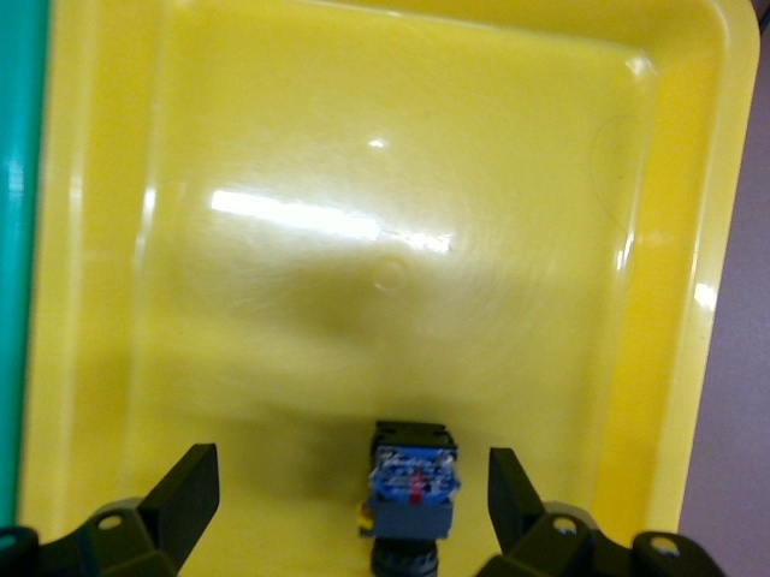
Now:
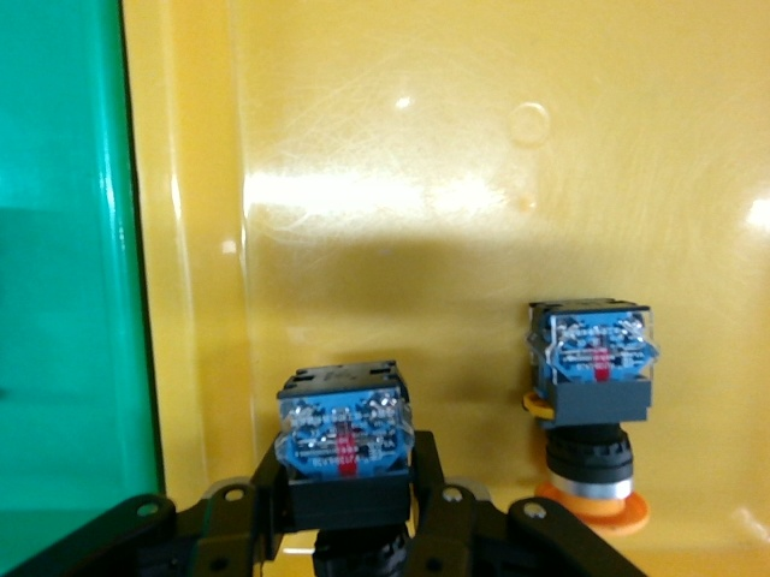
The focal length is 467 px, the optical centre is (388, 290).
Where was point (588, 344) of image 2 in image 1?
[405, 473]
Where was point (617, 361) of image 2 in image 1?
[427, 488]
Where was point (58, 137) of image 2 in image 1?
out of view
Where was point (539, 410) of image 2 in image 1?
[363, 520]
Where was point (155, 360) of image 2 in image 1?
[25, 449]
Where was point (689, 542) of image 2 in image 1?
out of view
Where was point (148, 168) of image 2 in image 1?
[44, 285]
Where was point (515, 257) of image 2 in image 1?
[366, 384]
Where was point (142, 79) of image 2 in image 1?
[49, 211]
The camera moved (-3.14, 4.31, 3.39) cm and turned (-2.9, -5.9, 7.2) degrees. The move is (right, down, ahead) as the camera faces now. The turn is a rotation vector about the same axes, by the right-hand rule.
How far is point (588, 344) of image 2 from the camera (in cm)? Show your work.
Same point in image 1: (405, 473)
Lens distortion: small
Without the rotation = (405, 473) rotated by (2.9, 5.9, -7.2) degrees = (474, 442)
Parallax in x = 474 - 588 = -114 px
Pixels from centre = 474 - 388 = 86 px
Depth = (focal length * move right - pixels from centre * move ahead) / parallax = (467 * (-3.14) - 86 * 3.39) / (-114) = (-1466.38 - 291.54) / (-114) = -1757.92 / (-114) = 15.4 cm
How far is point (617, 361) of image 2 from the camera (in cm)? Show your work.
Same point in image 1: (427, 488)
Lens distortion: small
Without the rotation = (427, 488) rotated by (2.9, 5.9, -7.2) degrees = (498, 454)
Parallax in x = 498 - 617 = -119 px
Pixels from centre = 498 - 388 = 110 px
Depth = (focal length * move right - pixels from centre * move ahead) / parallax = (467 * (-3.14) - 110 * 3.39) / (-119) = (-1466.38 - 372.9) / (-119) = -1839.28 / (-119) = 15.5 cm
